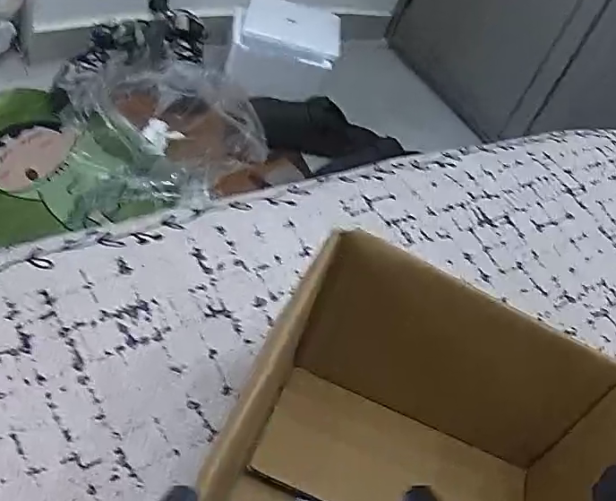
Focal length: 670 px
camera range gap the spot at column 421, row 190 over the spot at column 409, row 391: 0.140 m.
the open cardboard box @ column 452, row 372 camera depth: 0.307 m.
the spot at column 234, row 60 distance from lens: 1.228 m.
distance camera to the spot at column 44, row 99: 1.118 m.
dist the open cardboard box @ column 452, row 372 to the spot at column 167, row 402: 0.135 m.
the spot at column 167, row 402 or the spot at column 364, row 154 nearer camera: The spot at column 167, row 402.
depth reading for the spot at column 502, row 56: 1.409 m.
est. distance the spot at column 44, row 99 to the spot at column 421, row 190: 0.887 m.
